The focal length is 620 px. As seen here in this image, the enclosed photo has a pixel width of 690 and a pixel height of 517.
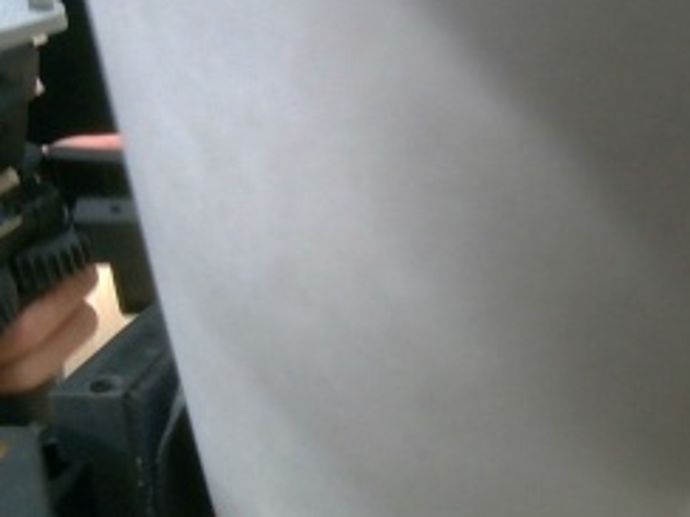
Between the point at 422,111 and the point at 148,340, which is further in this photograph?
the point at 148,340

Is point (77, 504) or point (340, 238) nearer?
point (340, 238)

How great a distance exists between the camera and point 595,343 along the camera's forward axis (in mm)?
41

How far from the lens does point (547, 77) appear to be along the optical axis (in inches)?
1.32

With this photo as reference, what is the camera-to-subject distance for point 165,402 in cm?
7.2

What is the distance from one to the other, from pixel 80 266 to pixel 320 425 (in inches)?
6.11

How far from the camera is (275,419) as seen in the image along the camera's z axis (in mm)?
55

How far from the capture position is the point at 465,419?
0.152 feet

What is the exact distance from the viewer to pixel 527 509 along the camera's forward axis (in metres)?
0.050

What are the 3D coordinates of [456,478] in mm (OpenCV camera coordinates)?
(9, 18, 50)

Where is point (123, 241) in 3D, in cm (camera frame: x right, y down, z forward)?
(-6.4, -0.5, 19.2)

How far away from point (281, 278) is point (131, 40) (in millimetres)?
20

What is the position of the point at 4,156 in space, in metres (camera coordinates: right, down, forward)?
(-0.086, -0.026, 0.172)

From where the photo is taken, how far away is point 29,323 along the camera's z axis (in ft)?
0.599

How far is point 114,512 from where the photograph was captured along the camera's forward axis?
0.231 ft

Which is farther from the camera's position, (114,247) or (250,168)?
(114,247)

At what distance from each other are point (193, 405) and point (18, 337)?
0.447 ft

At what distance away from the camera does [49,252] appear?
7.16 inches

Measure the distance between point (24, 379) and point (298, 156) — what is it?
0.173 meters

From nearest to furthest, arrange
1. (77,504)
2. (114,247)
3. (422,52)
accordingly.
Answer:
(422,52), (77,504), (114,247)

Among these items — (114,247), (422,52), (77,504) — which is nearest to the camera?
(422,52)

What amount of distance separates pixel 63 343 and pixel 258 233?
0.549 feet
